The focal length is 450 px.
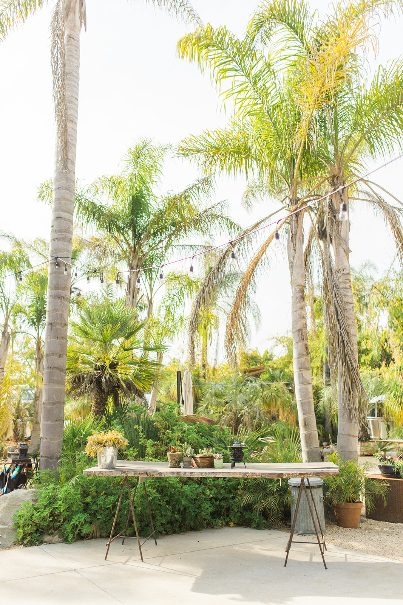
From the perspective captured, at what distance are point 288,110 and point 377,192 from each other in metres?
2.10

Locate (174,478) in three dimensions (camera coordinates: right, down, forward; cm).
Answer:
(-36, 233, 598)

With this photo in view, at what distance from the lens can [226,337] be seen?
7727mm

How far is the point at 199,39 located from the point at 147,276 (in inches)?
264

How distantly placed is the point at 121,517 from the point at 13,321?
15289 millimetres

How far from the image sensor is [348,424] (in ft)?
22.6

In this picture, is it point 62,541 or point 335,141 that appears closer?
point 62,541

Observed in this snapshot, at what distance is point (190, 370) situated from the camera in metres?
8.50

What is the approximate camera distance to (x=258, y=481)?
6391 mm

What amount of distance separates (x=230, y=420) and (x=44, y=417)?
1157 centimetres

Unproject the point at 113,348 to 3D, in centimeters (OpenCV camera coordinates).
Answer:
(-160, 83, 821)

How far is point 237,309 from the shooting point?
7.74 m

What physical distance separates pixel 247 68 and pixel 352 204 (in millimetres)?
4622

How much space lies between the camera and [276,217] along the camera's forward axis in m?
7.79

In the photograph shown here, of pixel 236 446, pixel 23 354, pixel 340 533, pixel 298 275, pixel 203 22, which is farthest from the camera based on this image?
pixel 23 354

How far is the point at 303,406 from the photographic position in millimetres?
6840

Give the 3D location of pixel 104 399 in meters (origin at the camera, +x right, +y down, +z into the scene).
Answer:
(-1.71, 1.71, 7.95)

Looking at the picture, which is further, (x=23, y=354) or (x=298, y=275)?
(x=23, y=354)

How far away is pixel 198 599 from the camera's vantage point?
147 inches

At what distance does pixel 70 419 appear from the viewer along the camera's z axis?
775 cm

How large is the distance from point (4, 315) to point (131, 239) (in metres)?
8.61

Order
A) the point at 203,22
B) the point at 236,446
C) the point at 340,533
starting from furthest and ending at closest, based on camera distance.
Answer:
the point at 203,22 > the point at 340,533 > the point at 236,446

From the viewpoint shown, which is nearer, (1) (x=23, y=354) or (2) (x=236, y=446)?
(2) (x=236, y=446)
